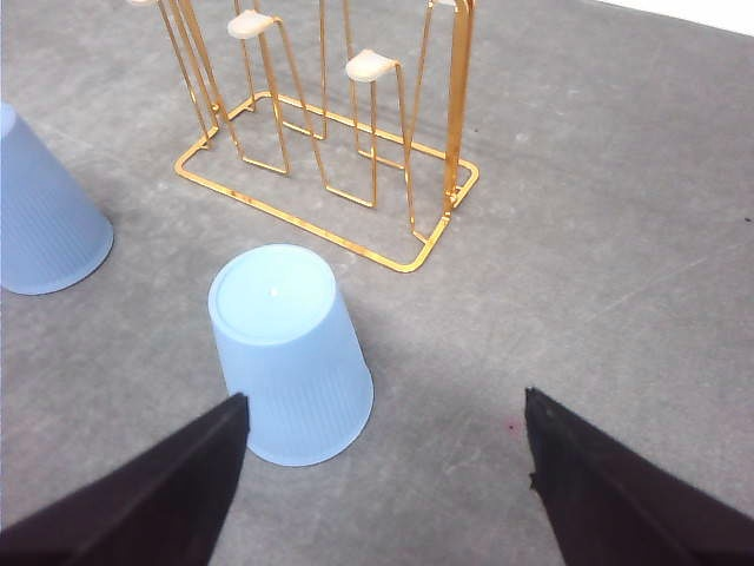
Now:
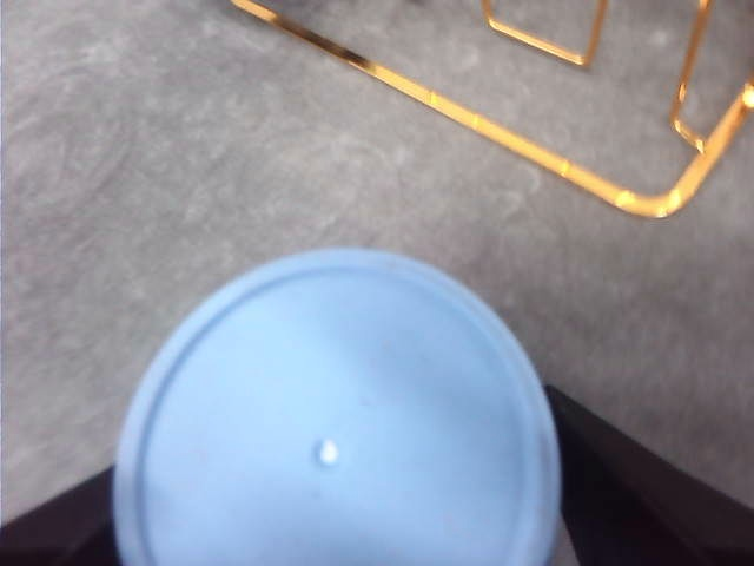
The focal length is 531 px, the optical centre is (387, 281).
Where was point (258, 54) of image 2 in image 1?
[196, 200]
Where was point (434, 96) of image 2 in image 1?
[300, 221]
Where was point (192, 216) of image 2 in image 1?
[158, 284]
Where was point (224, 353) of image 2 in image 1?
[237, 274]
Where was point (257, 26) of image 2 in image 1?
[193, 185]
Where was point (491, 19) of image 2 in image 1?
[328, 186]
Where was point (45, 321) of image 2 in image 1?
[58, 348]
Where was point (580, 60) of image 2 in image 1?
[370, 205]
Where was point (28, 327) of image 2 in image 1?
[45, 352]
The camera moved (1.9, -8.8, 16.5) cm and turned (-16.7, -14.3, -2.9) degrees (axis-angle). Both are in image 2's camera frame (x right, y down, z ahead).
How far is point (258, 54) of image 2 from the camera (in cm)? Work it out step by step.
In image 1: (196, 200)
Lens distortion: small
Corrected for the turn = (196, 200) rotated by (16.7, 14.3, 2.9) degrees = (335, 32)
Parallax in x = 335 − 258 = 77 px
Pixels from centre = 335 − 387 = -52 px
Depth = (focal length × move right − pixels from centre × move ahead) / parallax = (531 × 1.9 − (-52) × 16.5) / 77 = (1008.9 − (-858)) / 77 = 1866.9 / 77 = 24.2 cm
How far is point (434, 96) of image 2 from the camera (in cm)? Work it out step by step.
In image 1: (300, 221)
Lens distortion: small
Corrected for the turn = (300, 221) rotated by (16.7, 14.3, 2.9) degrees = (440, 53)
Parallax in y = 53 − 96 = -43 px
Pixels from centre = 53 − 281 = -228 px
Depth = (focal length × move down − pixels from centre × move ahead) / parallax = (531 × (-8.8) − (-228) × 16.5) / (-43) = (-4672.8 − (-3762)) / (-43) = -910.8 / (-43) = 21.2 cm
